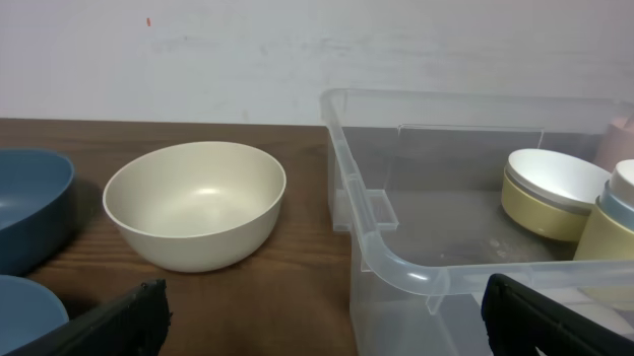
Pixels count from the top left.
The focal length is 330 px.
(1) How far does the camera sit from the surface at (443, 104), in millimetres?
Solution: Approx. 379 mm.
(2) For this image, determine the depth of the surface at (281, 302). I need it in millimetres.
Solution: Approx. 287 mm.
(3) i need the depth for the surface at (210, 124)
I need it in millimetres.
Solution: Approx. 597 mm.
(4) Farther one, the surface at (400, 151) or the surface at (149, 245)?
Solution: The surface at (400, 151).
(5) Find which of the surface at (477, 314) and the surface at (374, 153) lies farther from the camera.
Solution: The surface at (374, 153).
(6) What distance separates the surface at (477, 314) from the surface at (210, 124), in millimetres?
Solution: Approx. 535 mm.
